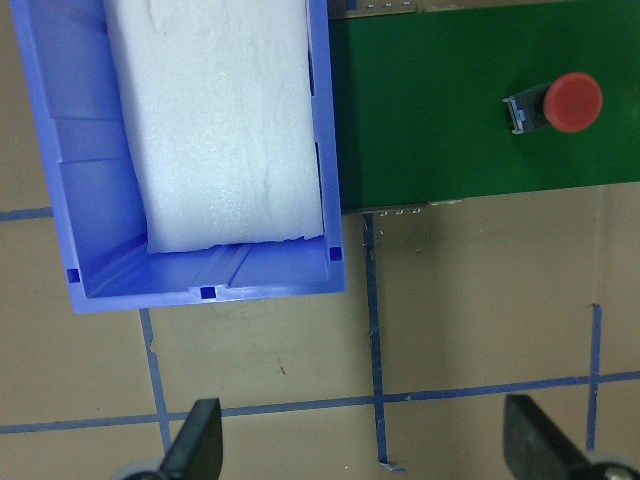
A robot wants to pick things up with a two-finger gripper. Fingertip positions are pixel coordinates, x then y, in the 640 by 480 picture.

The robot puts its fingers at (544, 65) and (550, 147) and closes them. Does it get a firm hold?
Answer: Yes

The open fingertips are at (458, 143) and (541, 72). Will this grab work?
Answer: No

